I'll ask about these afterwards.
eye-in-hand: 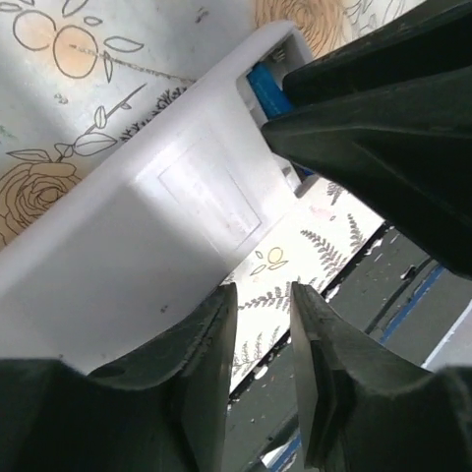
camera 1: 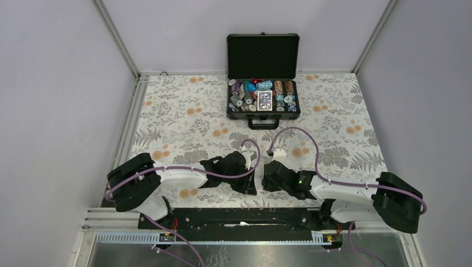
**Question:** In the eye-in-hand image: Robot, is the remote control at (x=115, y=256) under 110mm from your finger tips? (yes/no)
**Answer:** yes

